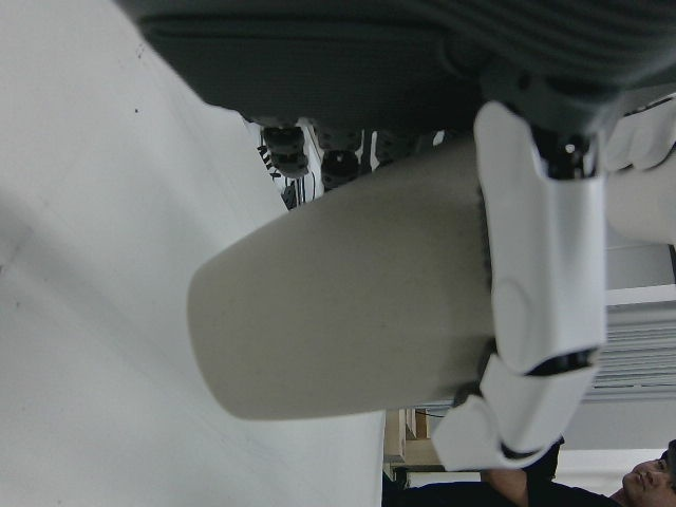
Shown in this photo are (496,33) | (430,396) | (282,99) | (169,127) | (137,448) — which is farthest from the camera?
(169,127)

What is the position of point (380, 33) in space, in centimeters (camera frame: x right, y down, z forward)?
(0.6, -3.3, 7.5)

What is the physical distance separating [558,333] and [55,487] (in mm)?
379

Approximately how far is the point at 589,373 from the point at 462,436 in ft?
0.126

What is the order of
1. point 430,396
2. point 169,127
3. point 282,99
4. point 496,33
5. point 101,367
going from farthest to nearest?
point 169,127, point 101,367, point 430,396, point 282,99, point 496,33

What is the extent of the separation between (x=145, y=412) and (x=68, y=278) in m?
0.143

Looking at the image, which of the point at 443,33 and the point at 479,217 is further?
the point at 479,217

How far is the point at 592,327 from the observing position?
8.1 cm

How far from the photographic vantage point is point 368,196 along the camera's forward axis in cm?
11.7

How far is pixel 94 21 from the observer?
429 mm

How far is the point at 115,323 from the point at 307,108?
0.377 metres

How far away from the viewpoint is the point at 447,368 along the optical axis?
0.355 ft

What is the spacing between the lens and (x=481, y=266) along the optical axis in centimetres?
10.2

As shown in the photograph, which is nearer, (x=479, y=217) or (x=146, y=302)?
(x=479, y=217)

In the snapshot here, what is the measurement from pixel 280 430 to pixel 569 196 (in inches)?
27.34

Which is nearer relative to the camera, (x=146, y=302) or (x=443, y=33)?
(x=443, y=33)

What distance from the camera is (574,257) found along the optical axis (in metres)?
0.077

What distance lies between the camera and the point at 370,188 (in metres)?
0.119

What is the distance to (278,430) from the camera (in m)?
0.696

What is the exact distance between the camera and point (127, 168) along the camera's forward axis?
0.451m

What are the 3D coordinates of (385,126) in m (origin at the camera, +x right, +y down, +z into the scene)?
(0.009, -0.025, 0.098)

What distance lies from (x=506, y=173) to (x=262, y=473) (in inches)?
25.48

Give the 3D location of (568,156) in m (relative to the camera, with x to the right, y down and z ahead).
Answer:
(0.034, -0.014, 0.073)
